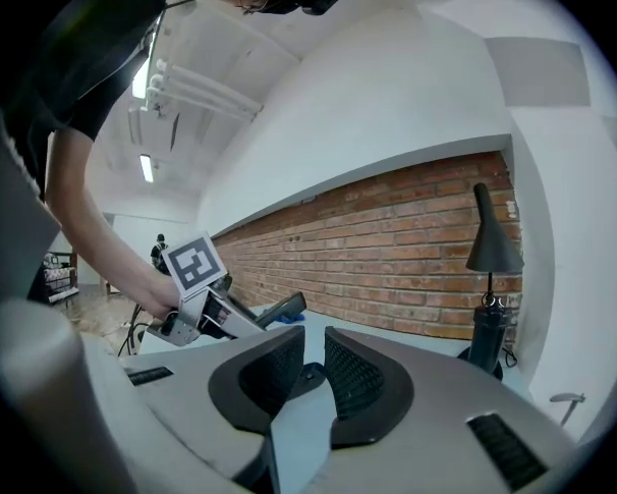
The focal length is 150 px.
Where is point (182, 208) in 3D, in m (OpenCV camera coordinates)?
(-3.045, -0.927, 3.107)

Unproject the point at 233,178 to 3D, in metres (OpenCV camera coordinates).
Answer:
(-0.851, -0.768, 1.573)

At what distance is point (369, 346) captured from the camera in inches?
2.87

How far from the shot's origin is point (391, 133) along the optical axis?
0.462m

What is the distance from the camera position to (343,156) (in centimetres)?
61.1

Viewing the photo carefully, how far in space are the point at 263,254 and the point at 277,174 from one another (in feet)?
2.153

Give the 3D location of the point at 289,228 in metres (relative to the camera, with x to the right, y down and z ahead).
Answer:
(-0.131, -0.127, 1.058)

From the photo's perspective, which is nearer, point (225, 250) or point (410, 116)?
point (410, 116)

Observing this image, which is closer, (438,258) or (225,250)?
(438,258)

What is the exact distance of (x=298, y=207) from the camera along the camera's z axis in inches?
39.57

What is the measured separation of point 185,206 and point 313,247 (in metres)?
3.894

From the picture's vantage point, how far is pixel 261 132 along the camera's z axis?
122.6 cm

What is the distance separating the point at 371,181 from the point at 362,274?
1.434ft

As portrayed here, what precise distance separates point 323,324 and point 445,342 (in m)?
0.512

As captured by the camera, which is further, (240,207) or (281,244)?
(240,207)

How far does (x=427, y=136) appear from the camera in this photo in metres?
0.374

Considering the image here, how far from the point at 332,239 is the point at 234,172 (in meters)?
1.494

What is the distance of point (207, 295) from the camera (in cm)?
17.5

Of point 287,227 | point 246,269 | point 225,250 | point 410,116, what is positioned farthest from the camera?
point 225,250

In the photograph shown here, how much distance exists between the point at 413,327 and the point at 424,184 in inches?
22.41

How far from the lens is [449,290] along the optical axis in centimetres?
41.7

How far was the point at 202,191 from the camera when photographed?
10.589ft

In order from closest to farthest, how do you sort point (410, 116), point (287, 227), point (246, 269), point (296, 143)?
point (410, 116) < point (296, 143) < point (287, 227) < point (246, 269)
